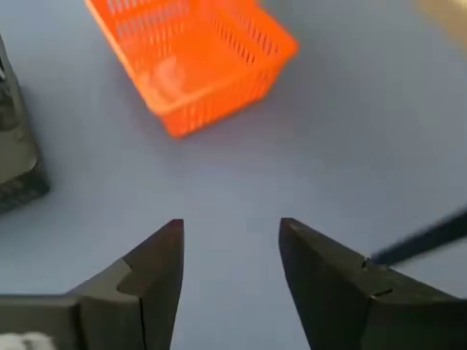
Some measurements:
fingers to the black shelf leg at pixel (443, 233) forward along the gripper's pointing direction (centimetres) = 7.7
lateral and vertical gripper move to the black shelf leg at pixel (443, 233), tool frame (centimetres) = 14.2 right; 4.7 down
